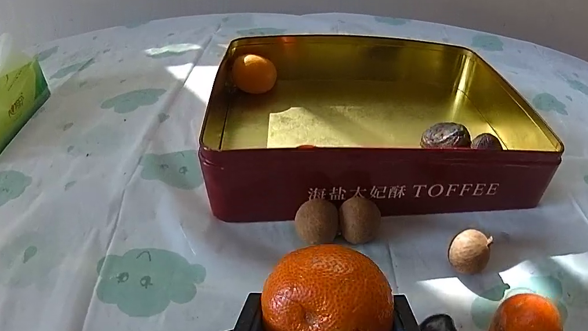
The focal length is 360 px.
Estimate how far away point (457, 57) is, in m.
0.322
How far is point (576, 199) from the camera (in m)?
0.243
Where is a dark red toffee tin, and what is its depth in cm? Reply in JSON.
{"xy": [344, 117], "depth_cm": 29.2}
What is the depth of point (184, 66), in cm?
35.4
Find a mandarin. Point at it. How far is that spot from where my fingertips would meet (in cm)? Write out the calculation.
Where the fingertips would meet: pixel (325, 302), depth ≈ 13.1 cm
Mandarin: pixel (328, 300), depth ≈ 9.7 cm
Forward = object depth − fingertip depth = 9.7 − 13.1 = -3.4 cm
Right of the fingertips ≈ 0.1 cm
Down from the fingertips ≈ -1.0 cm
Straight-line distance = √(forward² + right² + down²) = √((-3.4)² + 0.1² + (-1.0)²) = 3.5 cm
